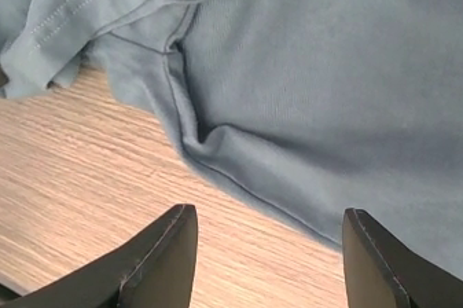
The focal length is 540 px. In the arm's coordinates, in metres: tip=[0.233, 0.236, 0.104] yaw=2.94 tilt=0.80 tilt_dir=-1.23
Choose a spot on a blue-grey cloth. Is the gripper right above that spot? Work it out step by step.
Blue-grey cloth: pixel (441, 29)
Spot straight below the gripper: (367, 158)
Gap right in the image ~ 0.027 m
Gap up in the image ~ 0.052 m
Image right, in the arm's axes = (cos(yaw), sin(yaw)) = (cos(2.94), sin(2.94)) = (-0.980, 0.200)
Image up, in the arm's axes = (-sin(yaw), cos(yaw)) = (-0.200, -0.980)
Move = gap right * image right + gap up * image up = 0.027 * (-0.980, 0.200) + 0.052 * (-0.200, -0.980) = (-0.037, -0.046) m
Goal = tip + move = (0.233, 0.236) + (-0.037, -0.046) = (0.196, 0.190) m
Length of the move = sqrt((-0.037)**2 + (-0.046)**2) = 0.059 m
Lined up (within 0.02 m)? 0.059 >= 0.02, so no
